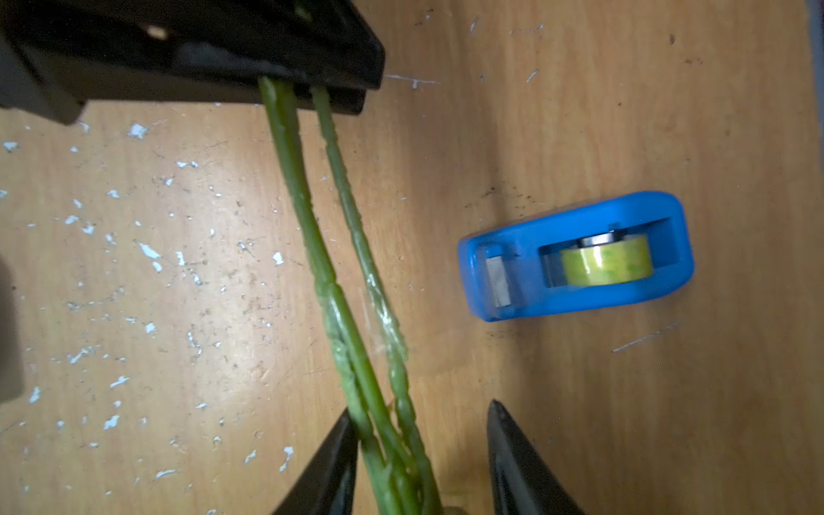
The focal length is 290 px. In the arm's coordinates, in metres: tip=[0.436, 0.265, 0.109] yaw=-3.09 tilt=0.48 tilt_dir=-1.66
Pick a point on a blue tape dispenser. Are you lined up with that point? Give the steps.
Blue tape dispenser: at (602, 254)
Where the gripper would land: (407, 338)
Error right in the picture ~ 0.095 m
Error up in the picture ~ 0.053 m
Picture right, in the arm's axes = (cos(yaw), sin(yaw)) = (cos(-3.09), sin(-3.09)) = (-0.999, -0.052)
Picture up, in the arm's axes = (-sin(yaw), cos(yaw)) = (0.052, -0.999)
Move = error right * picture right + error up * picture up = 0.095 * (-0.999, -0.052) + 0.053 * (0.052, -0.999) = (-0.092, -0.058) m
New position = tip + move = (0.436, 0.265) + (-0.092, -0.058) = (0.344, 0.207) m
Length of the move = sqrt((-0.092)**2 + (-0.058)**2) = 0.109 m
Lined up (within 0.02 m)? 0.109 >= 0.02, so no
